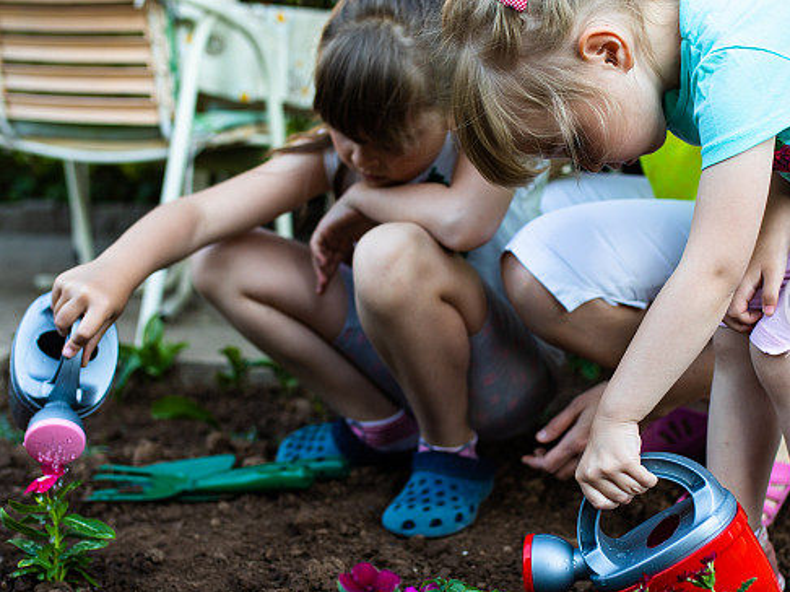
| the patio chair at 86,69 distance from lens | 2.38 meters |
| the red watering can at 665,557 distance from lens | 1.15 meters |
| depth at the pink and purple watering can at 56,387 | 1.35 meters |
